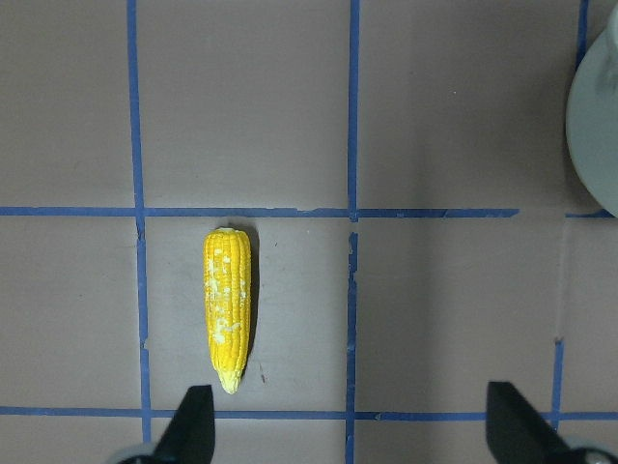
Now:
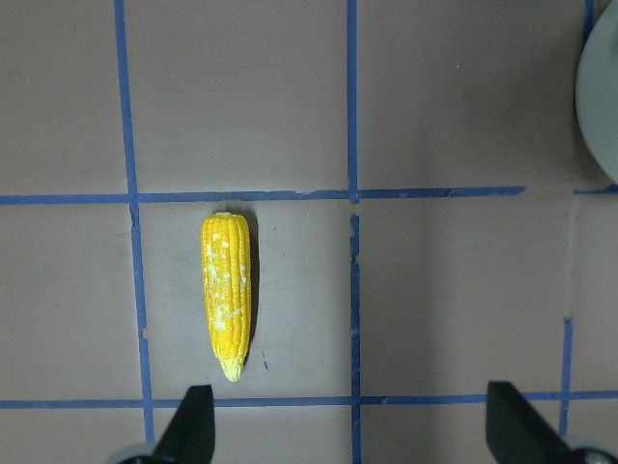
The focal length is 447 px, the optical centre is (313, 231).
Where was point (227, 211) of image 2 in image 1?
[229, 226]
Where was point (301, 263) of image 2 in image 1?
[300, 279]
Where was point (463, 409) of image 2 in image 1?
[455, 426]
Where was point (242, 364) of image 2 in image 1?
[240, 377]
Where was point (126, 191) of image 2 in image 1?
[132, 205]
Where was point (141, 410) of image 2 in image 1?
[139, 419]
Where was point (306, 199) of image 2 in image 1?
[306, 217]
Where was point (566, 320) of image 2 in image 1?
[557, 341]
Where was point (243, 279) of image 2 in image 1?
[243, 294]
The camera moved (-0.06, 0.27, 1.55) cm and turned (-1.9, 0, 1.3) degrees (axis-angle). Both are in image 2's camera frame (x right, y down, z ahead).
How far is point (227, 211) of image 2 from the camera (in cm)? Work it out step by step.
Match in image 1: (229, 226)
Lens distortion: small
Without the rotation = (229, 226) rotated by (1.9, 0, -1.3) degrees = (229, 213)
Shift in x = 229 - 227 = 2 px, too small to triangulate
Depth by eye ≈ 47.9 cm
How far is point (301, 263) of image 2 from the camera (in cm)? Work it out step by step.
Match in image 1: (300, 279)
Lens distortion: small
Without the rotation = (300, 279) rotated by (1.9, 0, -1.3) degrees = (301, 264)
Shift in y = 264 - 263 = 1 px, too small to triangulate
Depth by eye ≈ 48.7 cm
